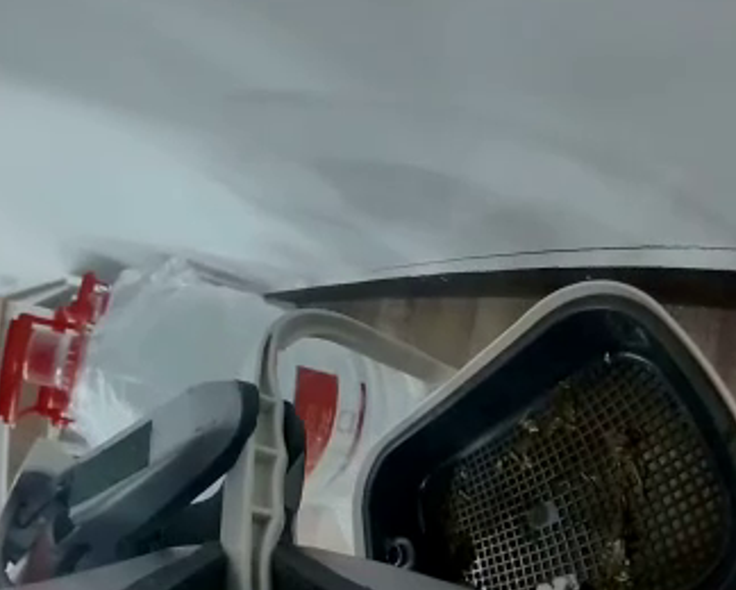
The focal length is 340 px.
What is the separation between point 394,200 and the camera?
35.9cm

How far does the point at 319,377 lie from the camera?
369 mm

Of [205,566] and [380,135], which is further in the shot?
[380,135]

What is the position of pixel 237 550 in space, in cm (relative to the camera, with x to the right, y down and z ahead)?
(-3.3, 7.4, 7.6)

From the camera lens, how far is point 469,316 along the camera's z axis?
51.9 centimetres

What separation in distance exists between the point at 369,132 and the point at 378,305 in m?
0.387

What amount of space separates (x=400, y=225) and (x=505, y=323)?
0.663 ft

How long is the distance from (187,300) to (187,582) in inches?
11.69

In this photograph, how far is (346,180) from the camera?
34.3 centimetres

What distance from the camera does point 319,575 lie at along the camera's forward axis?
0.069m

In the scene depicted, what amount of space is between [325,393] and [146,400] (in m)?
0.193

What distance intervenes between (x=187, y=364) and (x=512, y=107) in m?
0.323

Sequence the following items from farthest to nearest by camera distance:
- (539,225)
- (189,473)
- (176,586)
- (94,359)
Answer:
(539,225) > (94,359) > (189,473) > (176,586)

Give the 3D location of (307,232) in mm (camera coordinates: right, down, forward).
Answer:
(-77, -84, 463)

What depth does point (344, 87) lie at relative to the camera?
23.2cm

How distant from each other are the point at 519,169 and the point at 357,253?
0.829 ft

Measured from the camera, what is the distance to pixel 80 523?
67 millimetres

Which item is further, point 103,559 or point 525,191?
point 525,191

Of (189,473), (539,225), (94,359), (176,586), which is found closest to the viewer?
(176,586)

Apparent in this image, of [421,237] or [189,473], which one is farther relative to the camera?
[421,237]

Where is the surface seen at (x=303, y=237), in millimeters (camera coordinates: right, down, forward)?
(-86, -81, 478)

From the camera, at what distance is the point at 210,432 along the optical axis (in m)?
0.086

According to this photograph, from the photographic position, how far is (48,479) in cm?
8.3
